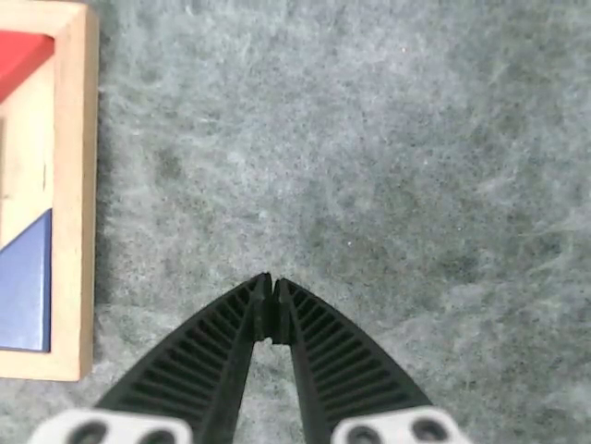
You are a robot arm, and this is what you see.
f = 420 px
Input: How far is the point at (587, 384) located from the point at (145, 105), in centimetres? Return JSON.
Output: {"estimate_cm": 18.6}
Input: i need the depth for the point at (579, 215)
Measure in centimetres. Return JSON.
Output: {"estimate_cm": 14.5}
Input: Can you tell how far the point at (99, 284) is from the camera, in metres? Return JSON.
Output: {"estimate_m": 0.150}
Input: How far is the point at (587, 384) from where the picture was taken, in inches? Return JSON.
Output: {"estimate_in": 6.0}
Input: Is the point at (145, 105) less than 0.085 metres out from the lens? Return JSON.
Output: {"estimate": false}
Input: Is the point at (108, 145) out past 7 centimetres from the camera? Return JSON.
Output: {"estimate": true}
